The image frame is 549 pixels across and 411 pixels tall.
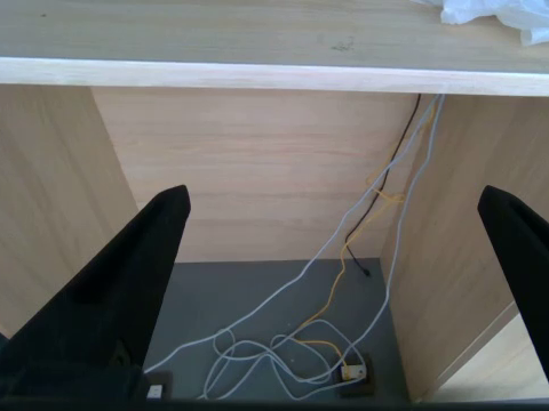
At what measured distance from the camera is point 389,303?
50.35 inches

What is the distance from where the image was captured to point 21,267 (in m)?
0.70

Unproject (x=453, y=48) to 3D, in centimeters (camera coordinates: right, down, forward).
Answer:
(15.8, -13.9, 32.2)

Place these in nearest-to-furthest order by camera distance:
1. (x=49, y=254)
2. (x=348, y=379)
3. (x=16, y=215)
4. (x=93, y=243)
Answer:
(x=16, y=215) → (x=49, y=254) → (x=93, y=243) → (x=348, y=379)

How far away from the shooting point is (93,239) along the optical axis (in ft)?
3.02

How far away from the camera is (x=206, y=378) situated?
115.6cm

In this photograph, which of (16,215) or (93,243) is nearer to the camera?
(16,215)

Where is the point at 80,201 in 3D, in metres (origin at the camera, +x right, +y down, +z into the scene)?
(-0.419, -0.007, 0.863)

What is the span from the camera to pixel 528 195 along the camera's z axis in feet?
1.93

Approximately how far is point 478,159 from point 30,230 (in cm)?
85.6

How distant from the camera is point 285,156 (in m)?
1.05

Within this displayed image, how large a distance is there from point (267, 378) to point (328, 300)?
0.32 meters

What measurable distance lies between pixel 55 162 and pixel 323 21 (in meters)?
0.64

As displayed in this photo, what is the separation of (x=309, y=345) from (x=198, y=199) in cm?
58.3

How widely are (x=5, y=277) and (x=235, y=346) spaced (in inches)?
28.18

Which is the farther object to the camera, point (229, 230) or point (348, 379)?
point (229, 230)

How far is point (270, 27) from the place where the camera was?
1.108 feet

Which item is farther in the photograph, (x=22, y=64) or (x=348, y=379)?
(x=348, y=379)

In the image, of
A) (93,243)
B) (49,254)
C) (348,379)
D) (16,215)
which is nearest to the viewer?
(16,215)

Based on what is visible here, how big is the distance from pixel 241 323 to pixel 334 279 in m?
0.36

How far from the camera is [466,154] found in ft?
2.55

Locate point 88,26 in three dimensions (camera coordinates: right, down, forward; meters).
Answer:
(-0.152, -0.148, 0.330)

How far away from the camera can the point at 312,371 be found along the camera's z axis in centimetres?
115.5
